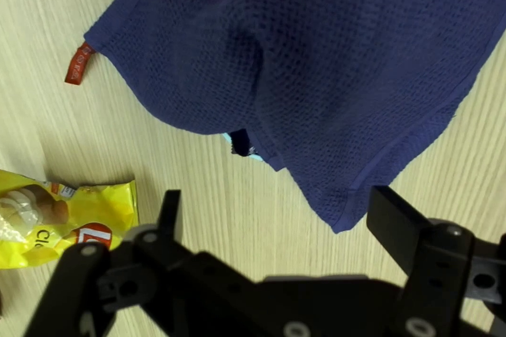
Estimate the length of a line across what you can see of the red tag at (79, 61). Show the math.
Real size ≈ 3.8 cm
Opposite edges: (70, 83), (88, 44)
Apparent size = sqrt((88 - 70)^2 + (83 - 44)^2) = 43 px
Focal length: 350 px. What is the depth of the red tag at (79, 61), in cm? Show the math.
Distance = focal length * real size / apparent size = 350 * 3.8 / 43 = 30.9 cm
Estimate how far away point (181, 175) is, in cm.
33.8
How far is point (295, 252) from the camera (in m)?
0.37
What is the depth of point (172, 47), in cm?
23.9
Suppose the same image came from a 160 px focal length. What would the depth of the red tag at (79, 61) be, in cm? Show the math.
Distance = focal length * real size / apparent size = 160 * 3.8 / 43 = 14.1 cm
